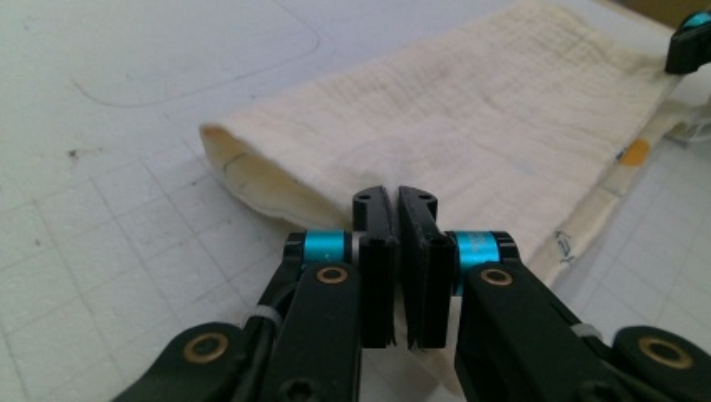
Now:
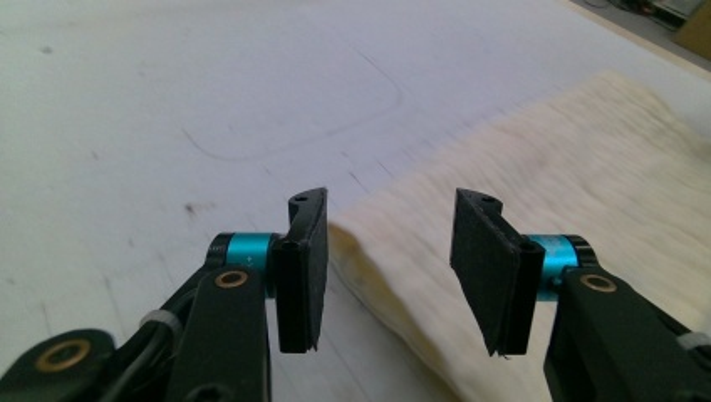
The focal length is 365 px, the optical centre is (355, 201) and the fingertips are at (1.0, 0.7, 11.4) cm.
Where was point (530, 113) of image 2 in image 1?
[441, 35]
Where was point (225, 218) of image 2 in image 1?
[114, 161]
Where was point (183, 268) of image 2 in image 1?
[61, 213]
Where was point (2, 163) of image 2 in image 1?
out of view
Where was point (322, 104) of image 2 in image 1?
[233, 52]
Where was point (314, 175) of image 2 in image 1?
[218, 117]
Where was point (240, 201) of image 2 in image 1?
[132, 145]
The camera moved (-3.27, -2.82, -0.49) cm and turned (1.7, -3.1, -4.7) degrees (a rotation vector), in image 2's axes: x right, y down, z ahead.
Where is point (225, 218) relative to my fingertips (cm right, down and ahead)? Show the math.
Match in image 1: (114, 161)
Lens distortion: small
With the camera's turn undone = (114, 161) rotated by (-1.7, 3.1, 4.7) degrees = (146, 155)
Parallax in x = 146 − 225 = -79 px
Pixels from centre = 146 − 355 = -209 px
Depth = (focal length × move right − pixels from centre × move ahead) ÷ parallax = (365 × (-3.27) − (-209) × (-0.49)) ÷ (-79) = (-1193.55 − 102.41) ÷ (-79) = -1295.96 ÷ (-79) = 16.4 cm
Right of the camera = (x − centre x) × depth ÷ focal length = (225 − 355) × 16.4 ÷ 365 = -5.8 cm
Down from the camera = (y − centre y) × depth ÷ focal length = (218 − 201) × 16.4 ÷ 365 = 0.8 cm
Offset = (right, down, depth) − fingertips = (-5.8, 0.8, 16.4) − (1.0, 0.7, 11.4) = (-6.8, 0.1, 5.0) cm
Between the fingers? no
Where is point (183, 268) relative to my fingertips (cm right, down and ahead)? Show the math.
Match in image 1: (61, 213)
Lens distortion: small
With the camera's turn undone = (61, 213) rotated by (-1.7, 3.1, 4.7) degrees = (92, 201)
Parallax in x = 92 − 183 = -91 px
Pixels from centre = 92 − 355 = -263 px
Depth = (focal length × move right − pixels from centre × move ahead) ÷ parallax = (365 × (-3.27) − (-263) × (-0.49)) ÷ (-91) = (-1193.55 − 128.87) ÷ (-91) = -1322.42 ÷ (-91) = 14.5 cm
Right of the camera = (x − centre x) × depth ÷ focal length = (183 − 355) × 14.5 ÷ 365 = -6.8 cm
Down from the camera = (y − centre y) × depth ÷ focal length = (268 − 201) × 14.5 ÷ 365 = 2.7 cm
Offset = (right, down, depth) − fingertips = (-6.8, 2.7, 14.5) − (1.0, 0.7, 11.4) = (-7.8, 2.0, 3.1) cm
Between the fingers? no
